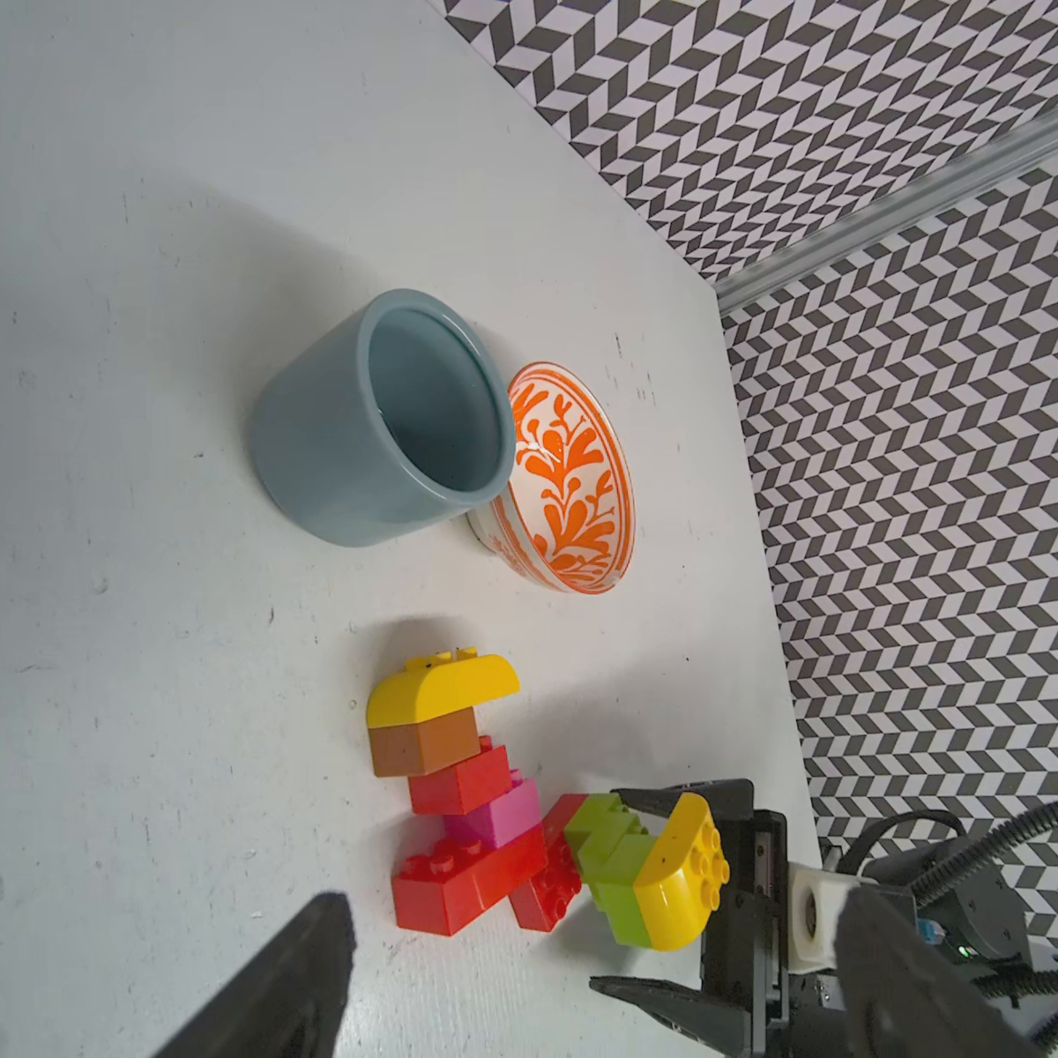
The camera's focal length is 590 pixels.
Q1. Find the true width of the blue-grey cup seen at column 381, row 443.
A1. 10.1 cm

